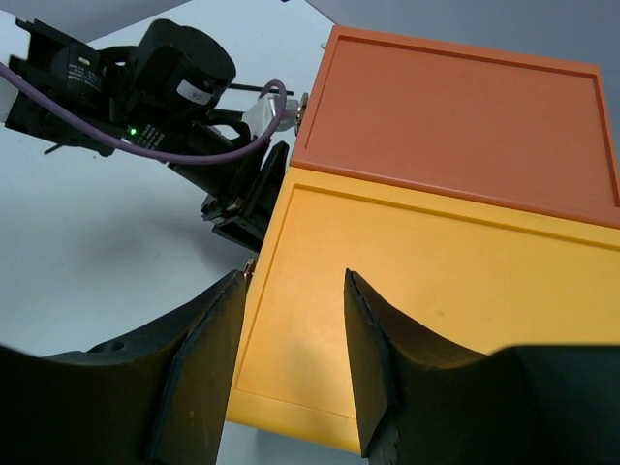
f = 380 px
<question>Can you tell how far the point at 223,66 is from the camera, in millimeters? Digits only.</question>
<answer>310</answer>
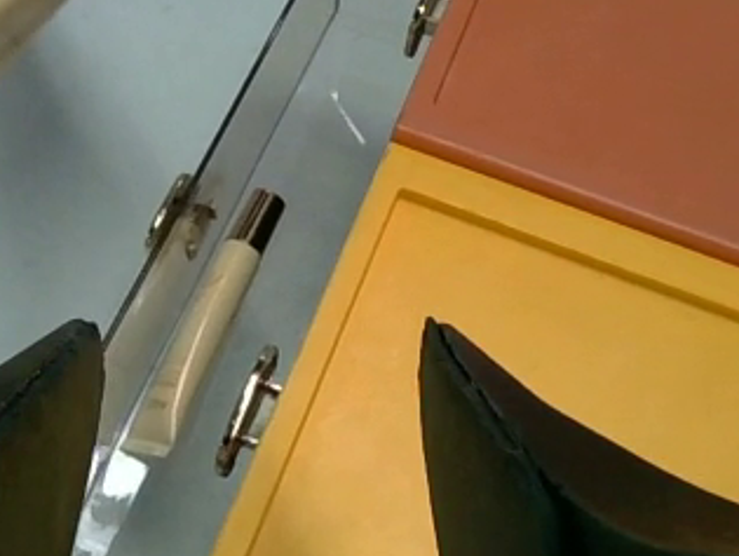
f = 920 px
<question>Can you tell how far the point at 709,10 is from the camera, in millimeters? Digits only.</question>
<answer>302</answer>
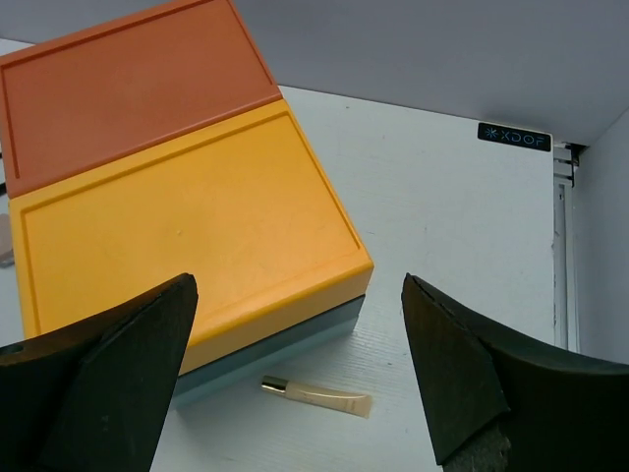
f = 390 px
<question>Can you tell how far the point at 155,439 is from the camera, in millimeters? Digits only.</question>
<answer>114</answer>
